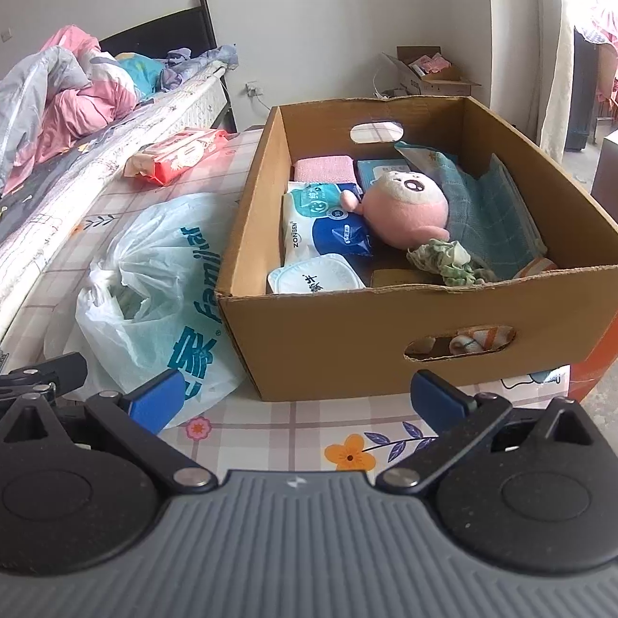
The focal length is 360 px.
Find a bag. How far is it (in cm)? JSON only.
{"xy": [147, 314], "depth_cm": 23.6}
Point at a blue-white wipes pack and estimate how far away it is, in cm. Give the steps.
Location: (316, 224)
Edges: (283, 224), (360, 215)
Size in pixels = √((360 - 283)² + (224 - 215)²) = 78 px
True size ≈ 8.0 cm
Distance from the camera = focal length × true size / size in pixels = 360 × 8.0 / 78 = 36.9 cm
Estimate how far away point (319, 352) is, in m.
0.23
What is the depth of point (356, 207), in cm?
35.8
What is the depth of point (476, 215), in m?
0.32
